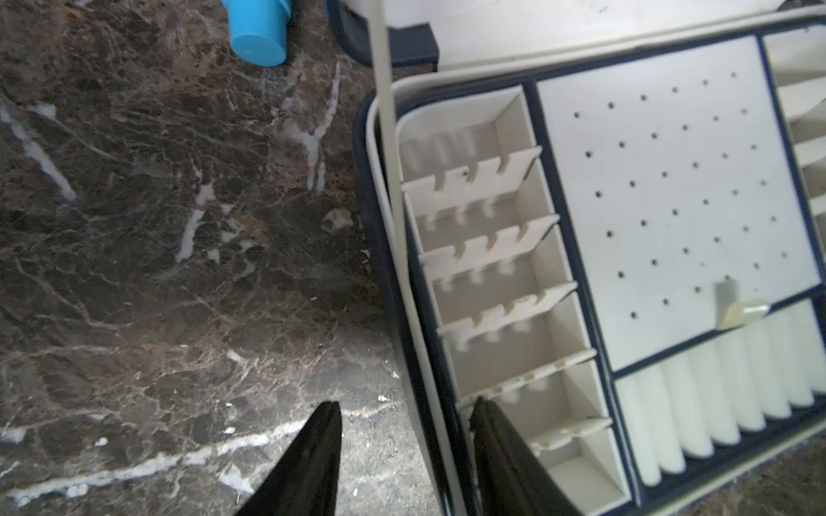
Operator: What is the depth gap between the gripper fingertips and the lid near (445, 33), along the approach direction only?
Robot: about 0.053 m
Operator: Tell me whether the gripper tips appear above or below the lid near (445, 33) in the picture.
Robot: below
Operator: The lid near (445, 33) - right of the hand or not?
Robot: yes
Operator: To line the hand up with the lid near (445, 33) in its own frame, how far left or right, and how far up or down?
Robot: right: 0.013 m / up: 0.105 m
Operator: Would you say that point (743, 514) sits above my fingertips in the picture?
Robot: no
